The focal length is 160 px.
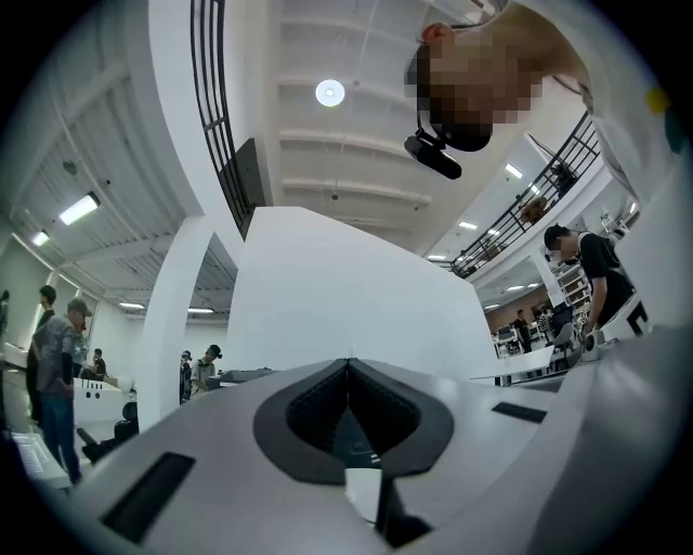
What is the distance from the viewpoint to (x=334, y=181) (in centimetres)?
491.2

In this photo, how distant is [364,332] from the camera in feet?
6.549

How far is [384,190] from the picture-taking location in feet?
17.287

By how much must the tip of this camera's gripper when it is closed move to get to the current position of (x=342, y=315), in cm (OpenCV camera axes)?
(-4.2, 40.5, 193.0)

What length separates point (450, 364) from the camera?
2.000 metres

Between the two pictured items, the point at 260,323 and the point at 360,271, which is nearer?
the point at 260,323

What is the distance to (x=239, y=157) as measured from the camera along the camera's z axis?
116.91 inches

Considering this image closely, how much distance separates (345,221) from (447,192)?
3994mm

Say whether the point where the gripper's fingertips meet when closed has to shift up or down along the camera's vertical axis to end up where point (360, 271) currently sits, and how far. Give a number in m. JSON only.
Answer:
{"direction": "up", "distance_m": 0.176}

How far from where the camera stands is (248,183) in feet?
12.699

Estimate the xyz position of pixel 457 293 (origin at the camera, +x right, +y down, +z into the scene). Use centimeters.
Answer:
(206.9, 24.8, 267.8)

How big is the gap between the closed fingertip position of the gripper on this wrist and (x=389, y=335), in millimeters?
2119

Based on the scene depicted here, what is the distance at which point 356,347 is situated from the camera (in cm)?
139.1

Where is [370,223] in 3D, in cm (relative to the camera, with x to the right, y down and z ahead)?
(103.1, -227.1, 639.5)

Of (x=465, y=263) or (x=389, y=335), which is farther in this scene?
(x=465, y=263)

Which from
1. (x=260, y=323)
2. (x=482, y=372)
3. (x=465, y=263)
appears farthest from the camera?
(x=465, y=263)

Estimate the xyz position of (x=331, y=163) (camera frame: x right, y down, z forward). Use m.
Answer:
(-0.410, -3.546, 4.350)

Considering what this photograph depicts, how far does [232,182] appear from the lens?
191.6 centimetres

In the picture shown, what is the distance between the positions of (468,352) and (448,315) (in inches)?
27.38

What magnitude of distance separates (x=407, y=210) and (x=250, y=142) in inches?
223.17

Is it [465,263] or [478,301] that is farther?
[465,263]

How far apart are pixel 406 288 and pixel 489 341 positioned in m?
1.985

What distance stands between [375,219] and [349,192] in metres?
1.686

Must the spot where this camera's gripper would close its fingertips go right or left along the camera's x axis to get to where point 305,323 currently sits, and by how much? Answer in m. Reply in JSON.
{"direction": "left", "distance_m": 0.481}

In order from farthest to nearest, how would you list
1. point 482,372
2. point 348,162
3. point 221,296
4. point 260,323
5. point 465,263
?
point 465,263 > point 348,162 > point 221,296 > point 482,372 > point 260,323

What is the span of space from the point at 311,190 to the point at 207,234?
175.05 inches

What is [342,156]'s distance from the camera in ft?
13.790
